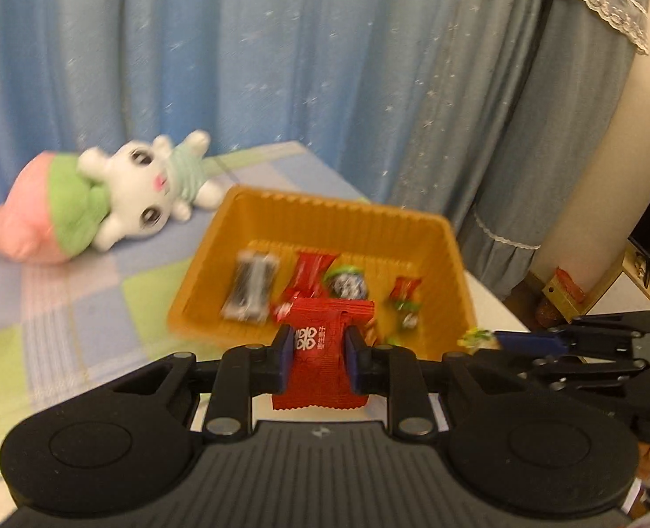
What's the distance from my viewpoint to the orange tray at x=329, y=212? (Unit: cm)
Measured from the camera, the orange tray at x=329, y=212 is 38.8 cm away.

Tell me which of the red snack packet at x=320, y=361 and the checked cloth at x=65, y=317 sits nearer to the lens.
Comparing the red snack packet at x=320, y=361 and the checked cloth at x=65, y=317, the smaller distance from the camera belongs to the red snack packet.

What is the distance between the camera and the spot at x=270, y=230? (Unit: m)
The spot at x=270, y=230 has a depth from the camera of 0.404 m.

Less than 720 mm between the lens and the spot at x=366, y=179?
nope

